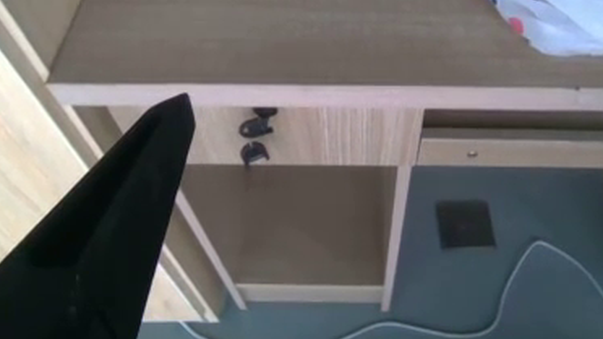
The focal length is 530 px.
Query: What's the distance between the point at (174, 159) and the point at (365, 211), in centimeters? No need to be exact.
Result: Roughly 89 cm.
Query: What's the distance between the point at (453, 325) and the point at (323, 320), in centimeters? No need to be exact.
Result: Roughly 25 cm.
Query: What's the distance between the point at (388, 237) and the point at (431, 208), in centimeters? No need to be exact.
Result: Roughly 40 cm.
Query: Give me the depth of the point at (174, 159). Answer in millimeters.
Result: It's 121 mm away.
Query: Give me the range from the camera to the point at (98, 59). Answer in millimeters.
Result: About 457 mm from the camera.
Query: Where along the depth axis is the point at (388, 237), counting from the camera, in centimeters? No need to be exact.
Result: I'd estimate 77 cm.
